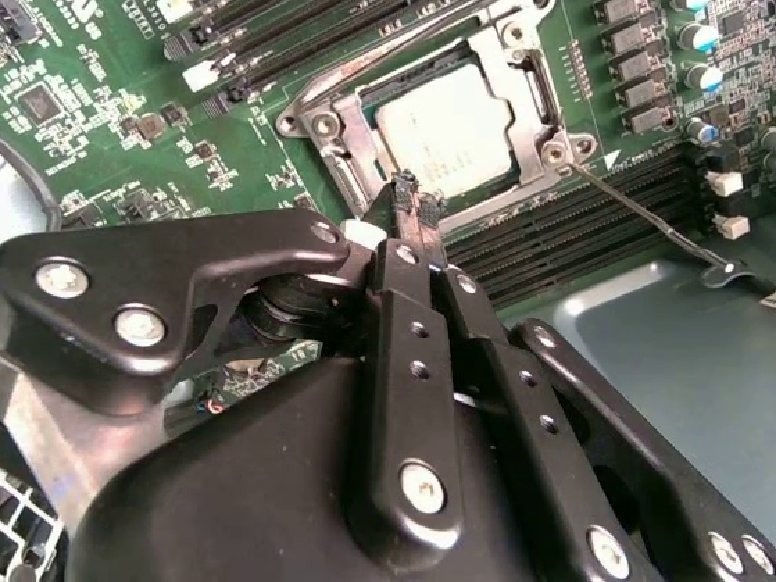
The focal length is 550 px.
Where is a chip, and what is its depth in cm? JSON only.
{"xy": [40, 106], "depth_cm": 18.8}
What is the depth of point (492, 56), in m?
0.180
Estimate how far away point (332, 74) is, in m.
0.187
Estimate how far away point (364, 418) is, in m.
0.078
